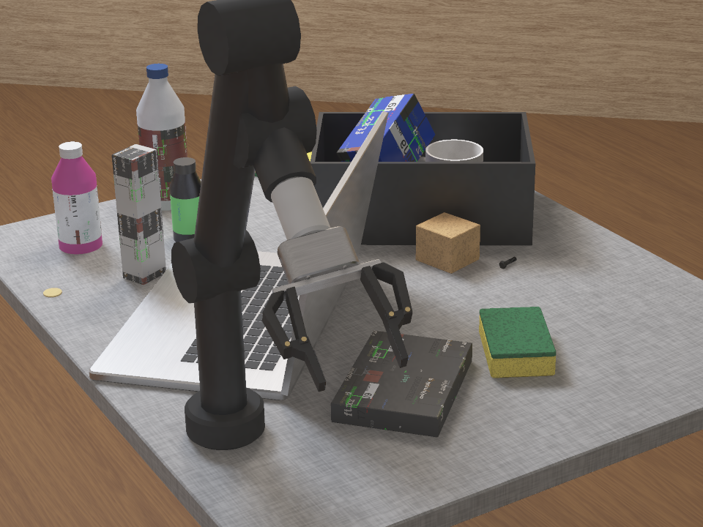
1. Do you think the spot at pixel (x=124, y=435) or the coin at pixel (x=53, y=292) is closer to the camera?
spot at pixel (x=124, y=435)
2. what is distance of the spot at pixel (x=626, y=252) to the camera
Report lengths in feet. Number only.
6.5
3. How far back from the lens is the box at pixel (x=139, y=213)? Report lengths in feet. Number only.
6.1
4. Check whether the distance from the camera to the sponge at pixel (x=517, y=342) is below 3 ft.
no
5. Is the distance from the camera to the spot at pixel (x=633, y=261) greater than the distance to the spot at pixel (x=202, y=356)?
yes
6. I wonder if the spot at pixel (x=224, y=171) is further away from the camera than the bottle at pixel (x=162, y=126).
no
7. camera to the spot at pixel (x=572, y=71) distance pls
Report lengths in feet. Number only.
15.0
